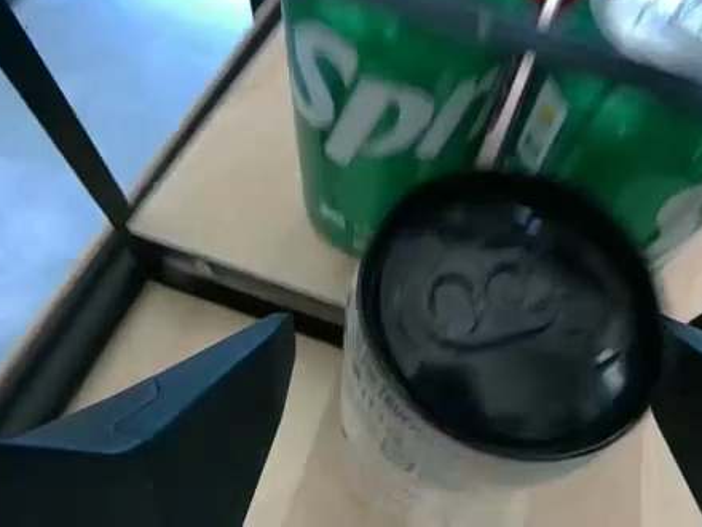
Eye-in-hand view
1. Tell me how much farther the gripper must advance to line up with the green can at (661, 160).
0.016 m
2. how far sideways is the green can at (661, 160) from the tool tip
A. right: 0.044 m
B. left: 0.044 m
A. right: 0.044 m
